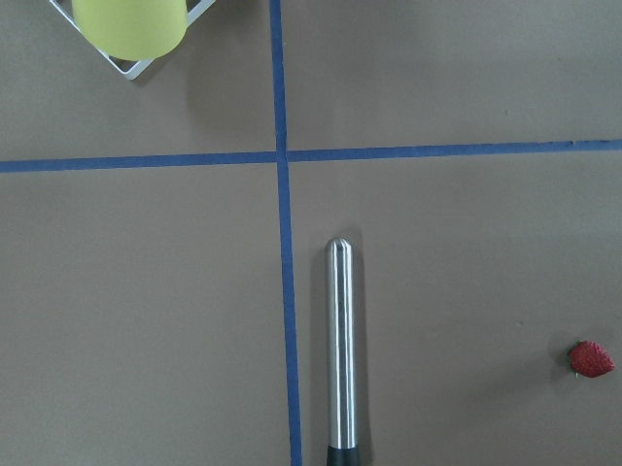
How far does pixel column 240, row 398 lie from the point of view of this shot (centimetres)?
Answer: 38.7
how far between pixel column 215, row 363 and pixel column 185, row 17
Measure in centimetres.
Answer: 27.2
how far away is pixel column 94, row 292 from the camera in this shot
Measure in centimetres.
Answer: 38.4
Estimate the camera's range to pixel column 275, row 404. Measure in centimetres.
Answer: 38.9
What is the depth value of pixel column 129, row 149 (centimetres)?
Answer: 38.9
